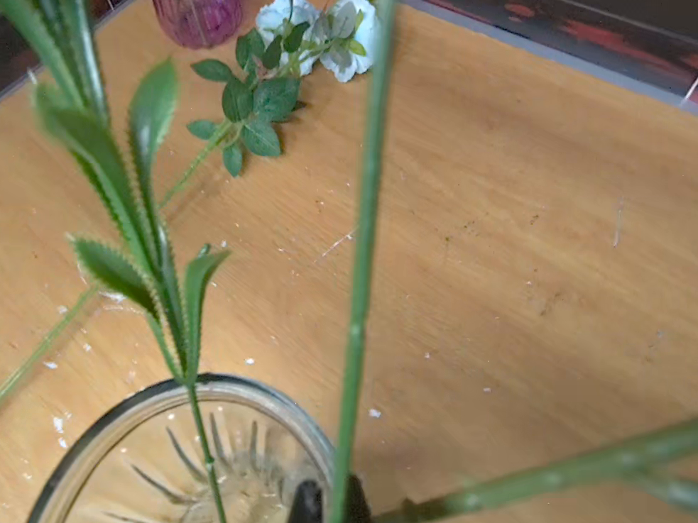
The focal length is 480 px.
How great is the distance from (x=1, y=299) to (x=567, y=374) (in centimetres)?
47.4

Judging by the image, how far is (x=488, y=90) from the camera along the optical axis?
1.618 feet

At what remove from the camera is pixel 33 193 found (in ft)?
1.517

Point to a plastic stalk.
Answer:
(361, 269)

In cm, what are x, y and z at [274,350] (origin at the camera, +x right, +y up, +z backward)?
(-6.0, -6.4, -37.7)

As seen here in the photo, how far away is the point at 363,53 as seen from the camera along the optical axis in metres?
0.492

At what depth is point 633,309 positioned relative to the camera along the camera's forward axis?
382mm

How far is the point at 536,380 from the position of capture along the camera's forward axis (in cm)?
36.0

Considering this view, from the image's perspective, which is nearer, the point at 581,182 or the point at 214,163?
the point at 581,182

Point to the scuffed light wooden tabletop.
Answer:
[544, 194]

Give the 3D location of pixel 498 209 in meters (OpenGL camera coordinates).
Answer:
(0.129, 0.043, -0.427)

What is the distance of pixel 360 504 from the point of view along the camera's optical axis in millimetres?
84

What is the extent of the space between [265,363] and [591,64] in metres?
0.431

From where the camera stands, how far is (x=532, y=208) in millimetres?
427

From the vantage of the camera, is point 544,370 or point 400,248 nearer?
point 544,370

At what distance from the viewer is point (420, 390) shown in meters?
0.359

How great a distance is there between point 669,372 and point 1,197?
1.991 ft

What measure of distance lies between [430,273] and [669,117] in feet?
0.902

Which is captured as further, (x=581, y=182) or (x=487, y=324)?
(x=581, y=182)
